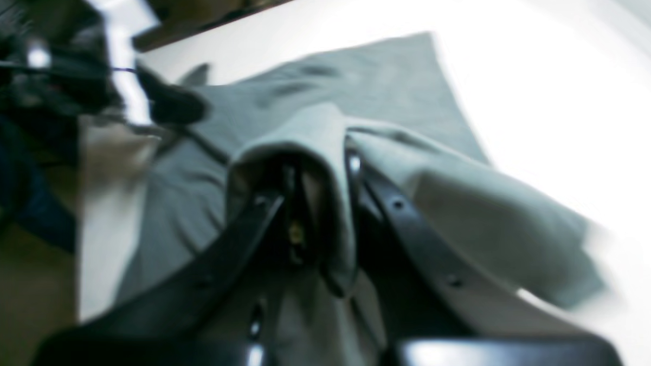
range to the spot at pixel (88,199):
356 mm
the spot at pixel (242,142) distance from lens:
367 mm
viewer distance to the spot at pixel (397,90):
377 mm
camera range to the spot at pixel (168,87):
340 mm
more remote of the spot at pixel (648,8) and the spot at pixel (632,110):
the spot at pixel (648,8)
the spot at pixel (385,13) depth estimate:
458 mm
